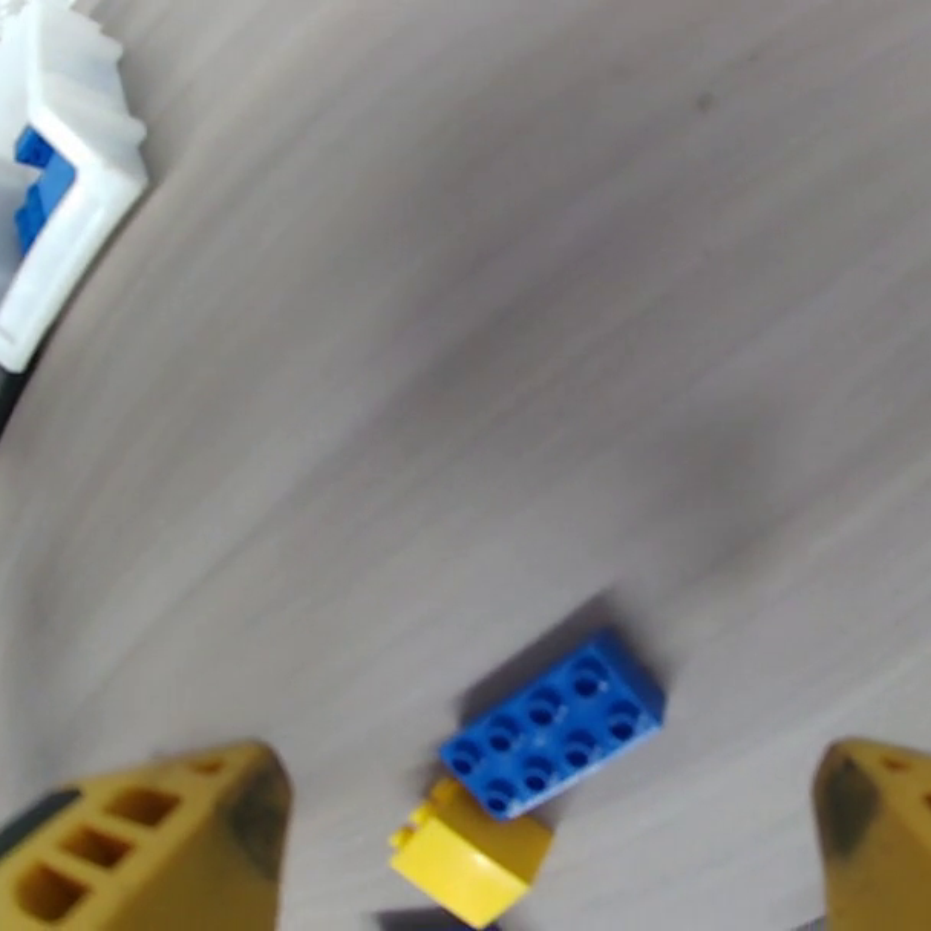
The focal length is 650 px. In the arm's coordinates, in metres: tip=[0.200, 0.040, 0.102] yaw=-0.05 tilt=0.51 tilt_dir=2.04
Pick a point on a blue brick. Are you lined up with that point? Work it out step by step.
Blue brick: pixel (594, 706)
Where the gripper would land: (653, 629)
Offset right in the picture: about -0.013 m
Offset up in the picture: about -0.018 m
Picture right, in the arm's axes = (cos(yaw), sin(yaw)) = (cos(-0.05), sin(-0.05)) = (0.999, -0.050)
Picture up, in the arm's axes = (-sin(yaw), cos(yaw)) = (0.050, 0.999)
Move = offset right * picture right + offset up * picture up = -0.013 * (0.999, -0.050) + (-0.018) * (0.050, 0.999) = (-0.014, -0.017) m
Target = tip + move = (0.200, 0.040) + (-0.014, -0.017) = (0.186, 0.023) m
Length of the move = sqrt((-0.014)^2 + (-0.017)^2) = 0.022 m
Lined up (within 0.02 m)? 0.022 >= 0.02, so no
